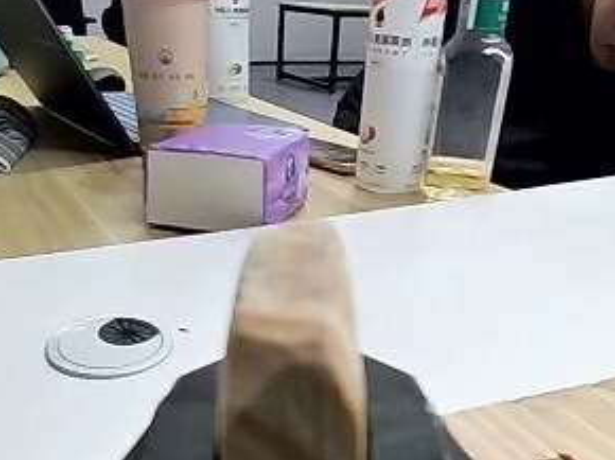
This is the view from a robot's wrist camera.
The vector from pixel <522, 420> to the crossbar located at <287, 388> has a length of 14.8 cm.
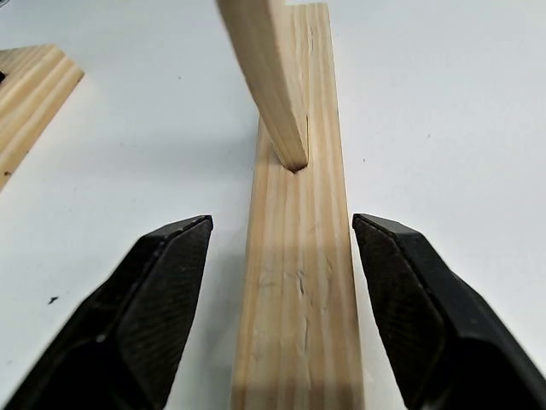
The vector from the flat leg located at <298, 283> to the short crossbar located at <268, 78> has a length of 6.2 cm.
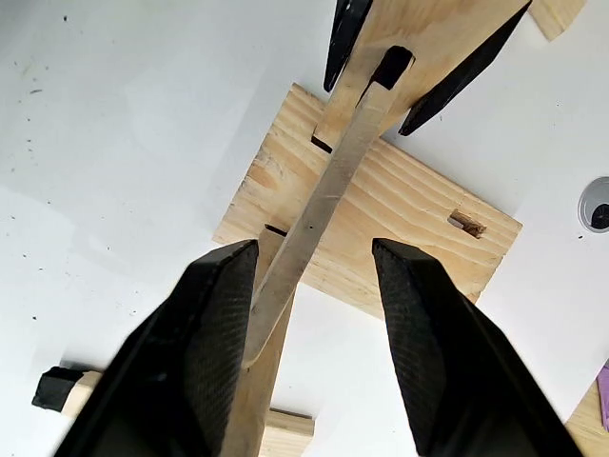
The vector from pixel <19, 67> to the crossbar located at <323, 200> has a length of 27.3 cm.
